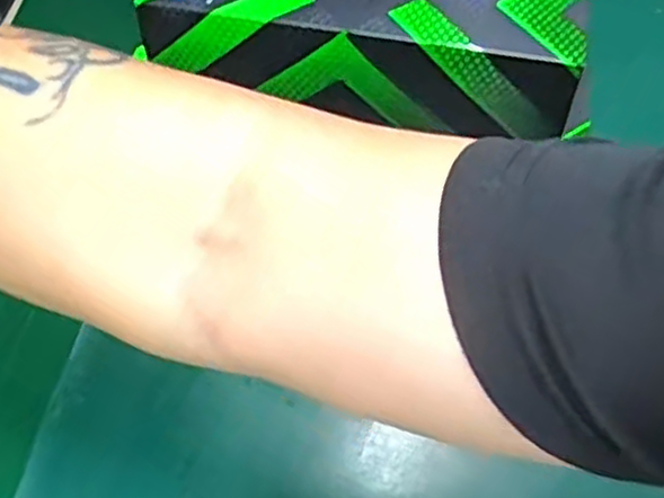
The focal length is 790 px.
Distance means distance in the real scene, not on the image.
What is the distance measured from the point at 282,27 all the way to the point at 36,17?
1.179 ft

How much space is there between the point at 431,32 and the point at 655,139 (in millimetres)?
307

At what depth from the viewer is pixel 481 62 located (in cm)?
30.5

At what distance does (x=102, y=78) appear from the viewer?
223mm

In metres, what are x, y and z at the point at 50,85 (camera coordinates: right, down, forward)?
(-0.082, -0.048, 0.220)

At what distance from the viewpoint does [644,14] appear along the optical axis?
0.497 meters

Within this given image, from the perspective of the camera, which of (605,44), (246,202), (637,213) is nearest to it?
(637,213)

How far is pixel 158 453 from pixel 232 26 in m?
0.197

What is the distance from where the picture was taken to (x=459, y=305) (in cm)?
19.1

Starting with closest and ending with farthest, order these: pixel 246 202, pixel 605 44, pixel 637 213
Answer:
pixel 637 213 → pixel 246 202 → pixel 605 44

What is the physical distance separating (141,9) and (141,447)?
0.649 feet

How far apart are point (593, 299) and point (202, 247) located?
102mm

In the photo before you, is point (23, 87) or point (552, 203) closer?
point (552, 203)

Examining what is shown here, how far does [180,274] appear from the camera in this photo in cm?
21.9

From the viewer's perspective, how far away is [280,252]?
217 mm

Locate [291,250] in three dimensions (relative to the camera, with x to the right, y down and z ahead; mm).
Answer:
(-11, 0, 217)

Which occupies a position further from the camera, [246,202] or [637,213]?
[246,202]

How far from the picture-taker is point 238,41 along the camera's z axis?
319mm

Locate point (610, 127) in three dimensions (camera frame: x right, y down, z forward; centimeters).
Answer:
(19.2, -8.5, 54.8)

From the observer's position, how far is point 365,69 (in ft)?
1.050

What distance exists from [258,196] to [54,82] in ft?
0.224

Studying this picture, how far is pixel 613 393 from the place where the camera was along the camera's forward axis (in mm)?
184
